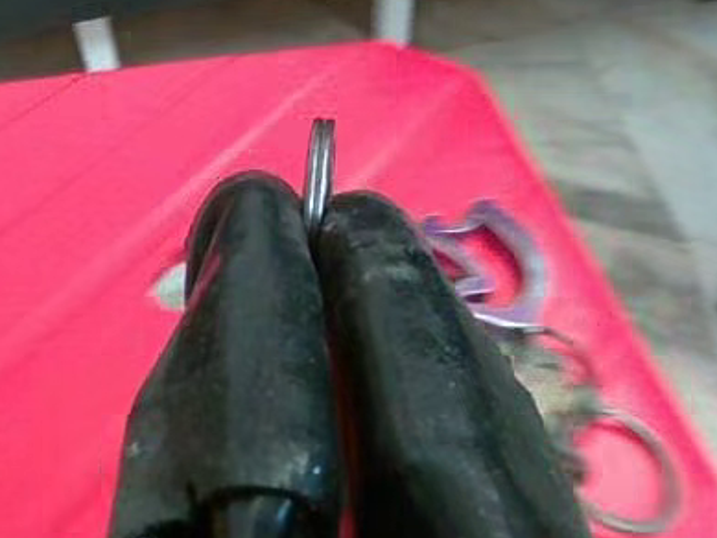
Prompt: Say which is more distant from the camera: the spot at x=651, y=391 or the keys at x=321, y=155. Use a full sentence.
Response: Between the keys at x=321, y=155 and the spot at x=651, y=391, the one that lies farther from the camera is the spot at x=651, y=391.

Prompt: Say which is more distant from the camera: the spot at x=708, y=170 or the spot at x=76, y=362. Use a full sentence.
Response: Between the spot at x=76, y=362 and the spot at x=708, y=170, the one that lies farther from the camera is the spot at x=708, y=170.

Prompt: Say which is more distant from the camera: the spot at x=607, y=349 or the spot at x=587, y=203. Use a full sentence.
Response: Between the spot at x=587, y=203 and the spot at x=607, y=349, the one that lies farther from the camera is the spot at x=587, y=203.

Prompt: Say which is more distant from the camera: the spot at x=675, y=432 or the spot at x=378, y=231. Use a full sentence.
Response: Between the spot at x=378, y=231 and the spot at x=675, y=432, the one that lies farther from the camera is the spot at x=675, y=432.

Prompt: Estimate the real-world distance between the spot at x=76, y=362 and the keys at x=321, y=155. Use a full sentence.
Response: The estimated distance from the keys at x=321, y=155 to the spot at x=76, y=362 is 146 millimetres.

